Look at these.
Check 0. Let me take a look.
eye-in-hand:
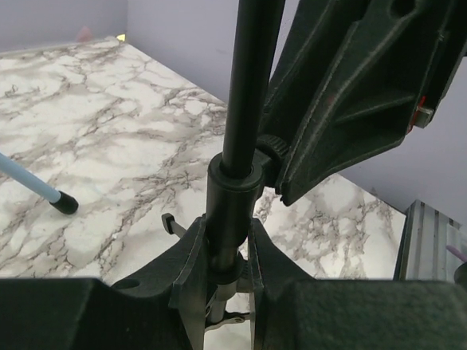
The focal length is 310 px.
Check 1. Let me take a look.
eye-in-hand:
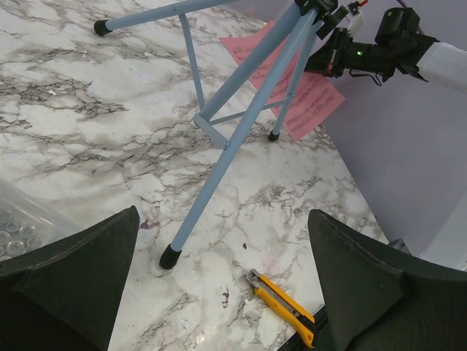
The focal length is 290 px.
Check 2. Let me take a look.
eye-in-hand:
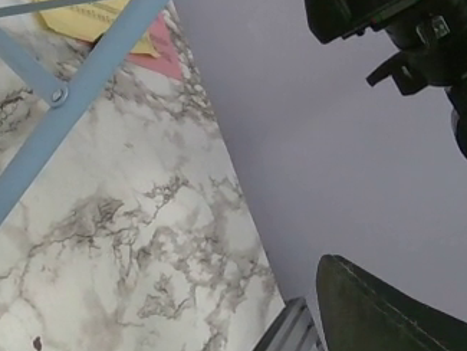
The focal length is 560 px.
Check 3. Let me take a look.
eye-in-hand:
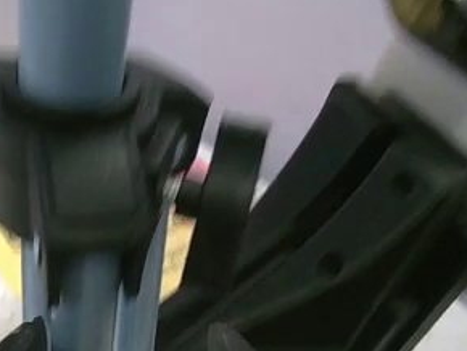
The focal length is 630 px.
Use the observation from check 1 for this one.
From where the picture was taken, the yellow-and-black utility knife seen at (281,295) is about 40.0 centimeters away.
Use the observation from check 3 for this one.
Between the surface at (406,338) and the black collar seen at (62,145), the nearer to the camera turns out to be the black collar seen at (62,145).
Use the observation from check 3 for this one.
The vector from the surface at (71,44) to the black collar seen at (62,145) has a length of 1.7 centimeters.
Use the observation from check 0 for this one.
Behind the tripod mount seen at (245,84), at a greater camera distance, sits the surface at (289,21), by 47.1 centimeters.
